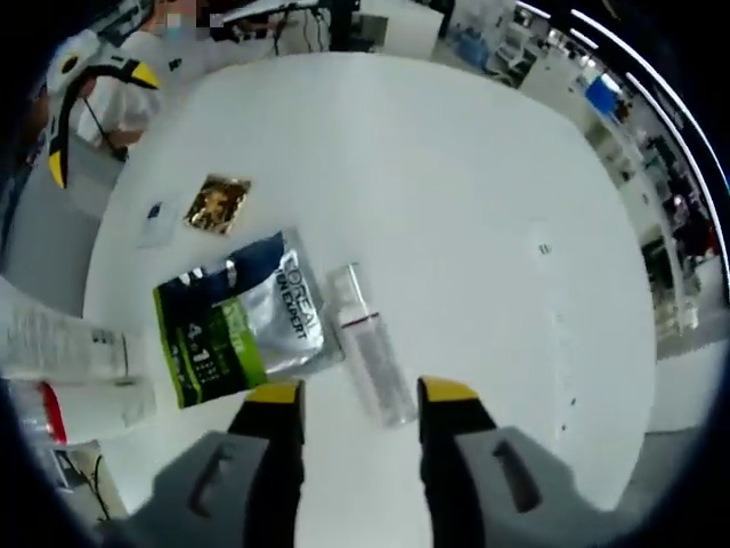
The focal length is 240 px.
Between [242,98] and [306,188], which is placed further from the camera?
[242,98]

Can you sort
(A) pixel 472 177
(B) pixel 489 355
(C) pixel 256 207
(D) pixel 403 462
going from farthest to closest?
(A) pixel 472 177
(C) pixel 256 207
(B) pixel 489 355
(D) pixel 403 462

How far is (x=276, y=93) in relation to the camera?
0.273m

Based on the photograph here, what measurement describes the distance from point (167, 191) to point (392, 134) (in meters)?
0.286

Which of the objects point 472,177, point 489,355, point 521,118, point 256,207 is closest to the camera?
point 489,355

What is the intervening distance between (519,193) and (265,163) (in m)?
0.315

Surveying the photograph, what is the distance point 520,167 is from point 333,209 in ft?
0.950

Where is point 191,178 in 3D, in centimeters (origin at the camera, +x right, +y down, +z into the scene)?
(-19.9, -11.0, 21.0)

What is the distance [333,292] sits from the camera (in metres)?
0.188

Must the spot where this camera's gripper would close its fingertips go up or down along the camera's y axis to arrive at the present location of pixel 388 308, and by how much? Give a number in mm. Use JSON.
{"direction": "up", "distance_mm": 27}

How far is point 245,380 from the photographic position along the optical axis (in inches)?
6.09

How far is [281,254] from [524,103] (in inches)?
26.07

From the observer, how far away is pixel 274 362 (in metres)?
0.163

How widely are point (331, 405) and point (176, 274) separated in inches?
7.15

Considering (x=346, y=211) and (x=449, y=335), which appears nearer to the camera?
(x=449, y=335)

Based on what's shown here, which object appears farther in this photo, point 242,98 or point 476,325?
point 242,98

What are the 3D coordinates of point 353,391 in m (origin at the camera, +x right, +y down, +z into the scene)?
(-0.007, 0.089, 0.166)

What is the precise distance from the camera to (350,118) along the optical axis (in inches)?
10.29

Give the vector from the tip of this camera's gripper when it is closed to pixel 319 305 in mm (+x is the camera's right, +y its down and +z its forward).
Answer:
(-44, -30, 55)

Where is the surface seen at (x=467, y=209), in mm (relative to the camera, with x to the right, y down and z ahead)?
(111, -68, 232)

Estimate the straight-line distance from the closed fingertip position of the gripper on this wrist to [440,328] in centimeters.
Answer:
8.2

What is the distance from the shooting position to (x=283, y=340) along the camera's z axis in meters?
0.169

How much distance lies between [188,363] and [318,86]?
398 millimetres

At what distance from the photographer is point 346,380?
16.8 centimetres

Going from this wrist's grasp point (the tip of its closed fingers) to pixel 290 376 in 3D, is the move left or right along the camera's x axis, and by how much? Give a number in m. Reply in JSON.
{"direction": "left", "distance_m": 0.065}

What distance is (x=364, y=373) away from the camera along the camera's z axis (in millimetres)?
148

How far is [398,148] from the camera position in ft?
0.819
